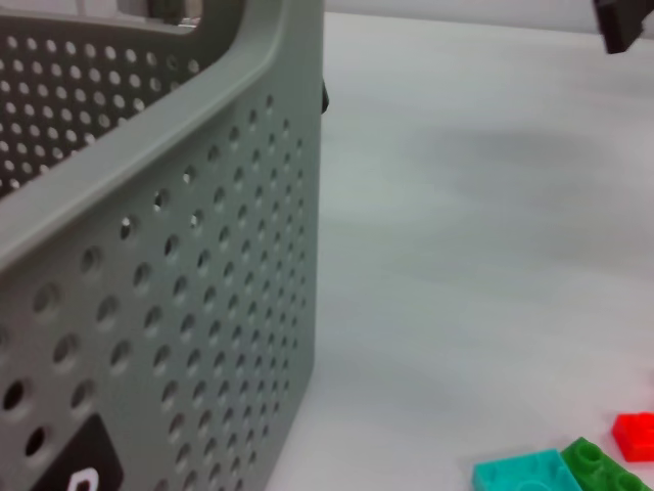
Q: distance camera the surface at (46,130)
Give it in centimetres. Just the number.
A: 29
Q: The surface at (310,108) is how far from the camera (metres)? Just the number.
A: 0.18
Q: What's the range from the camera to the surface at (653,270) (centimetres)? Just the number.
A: 33
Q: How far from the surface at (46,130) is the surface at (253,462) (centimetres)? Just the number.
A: 19
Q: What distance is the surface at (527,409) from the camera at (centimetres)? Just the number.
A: 25
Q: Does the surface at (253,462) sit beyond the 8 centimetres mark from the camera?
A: Yes
